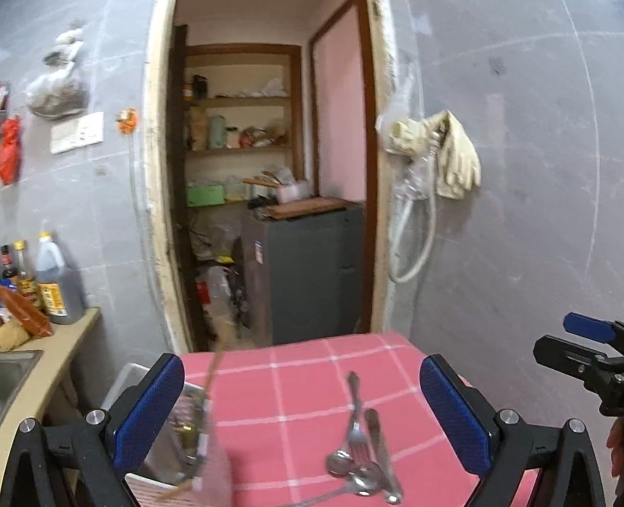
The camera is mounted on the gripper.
Q1. How far from the camera would you say the surface at (374,276) is?
A1. Approximately 1006 millimeters

Q2. What is the distance between the pink checked tablecloth at (298,397) and the surface at (215,116), measured point to point? If it isn't there, say n/a.
A2. Approximately 1957 millimeters

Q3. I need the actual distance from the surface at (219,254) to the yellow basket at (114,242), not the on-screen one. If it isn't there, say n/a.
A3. n/a

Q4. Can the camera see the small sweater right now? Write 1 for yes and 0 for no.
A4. 0

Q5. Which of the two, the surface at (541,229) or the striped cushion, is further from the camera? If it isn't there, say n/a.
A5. n/a

Q6. Give me the depth of the counter. If it isn't there, say n/a.
A6. Approximately 443 millimeters

Q7. distance camera the hose
If it isn't there, say n/a.
A7. Approximately 763 millimeters

Q8. Point to a white perforated utensil basket, then give the depth in millimetres. If it isn't there, say n/a.
A8. (196,480), 139 millimeters

